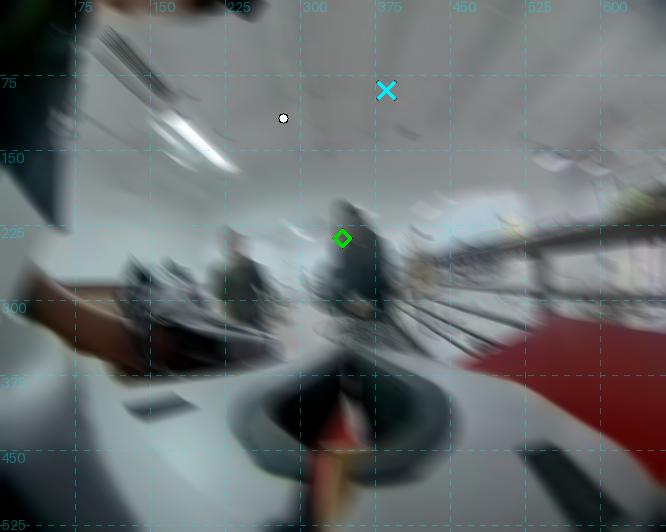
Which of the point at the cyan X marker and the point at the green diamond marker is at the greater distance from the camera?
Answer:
The point at the cyan X marker.
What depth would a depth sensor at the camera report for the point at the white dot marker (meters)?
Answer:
2.45 m.
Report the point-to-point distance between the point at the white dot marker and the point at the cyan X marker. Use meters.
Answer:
1.78 m.
